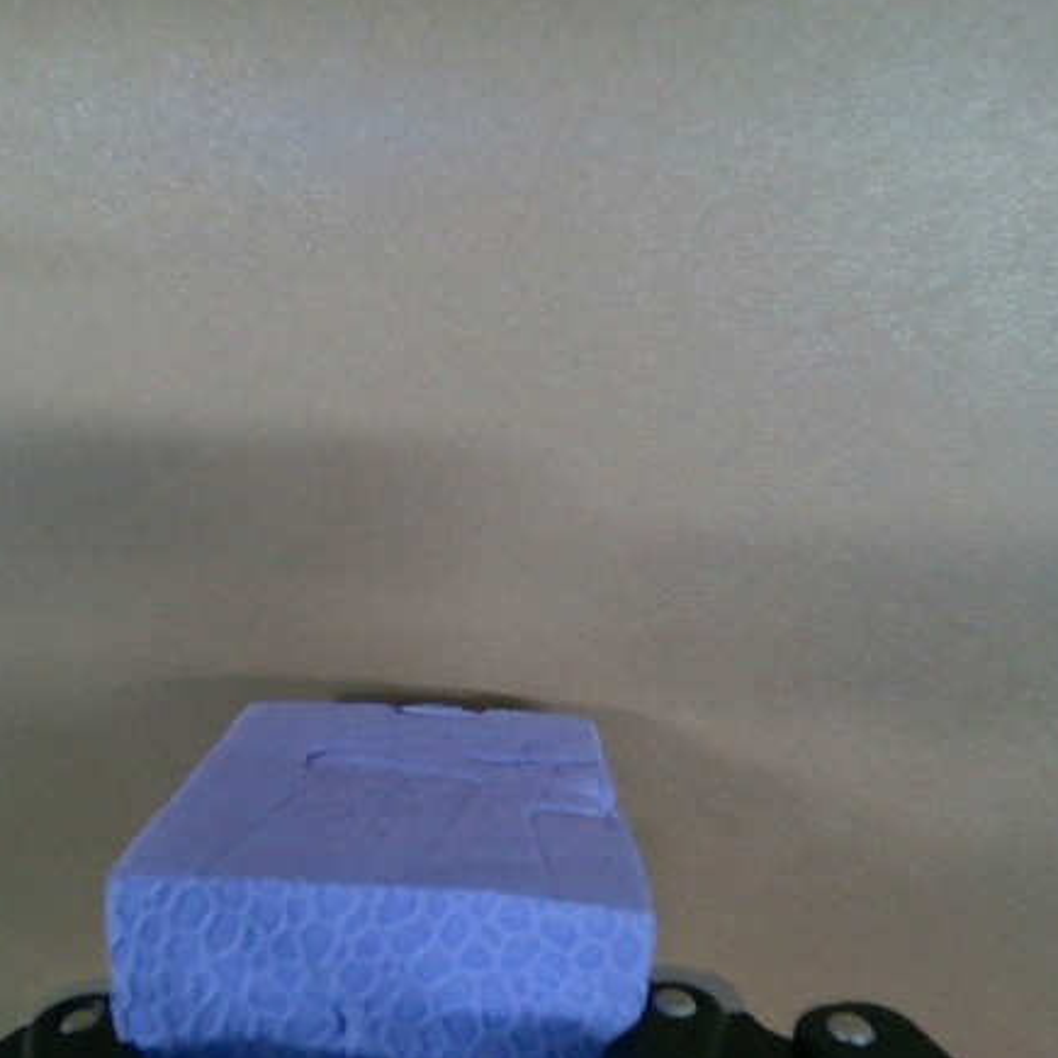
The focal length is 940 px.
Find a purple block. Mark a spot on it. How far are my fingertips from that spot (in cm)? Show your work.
Where the fingertips would meet: at (406, 910), depth ≈ 16.4 cm
Purple block: at (378, 886), depth ≈ 10.4 cm
Forward = object depth - fingertip depth = 10.4 - 16.4 = -6.0 cm
Right of the fingertips ≈ 0.1 cm
Down from the fingertips ≈ -2.4 cm
Total distance = sqrt(forward^2 + right^2 + down^2) = sqrt((-6.0)^2 + 0.1^2 + (-2.4)^2) = 6.5 cm
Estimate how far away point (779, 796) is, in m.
0.179
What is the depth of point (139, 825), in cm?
19.8
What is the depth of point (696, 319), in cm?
16.3
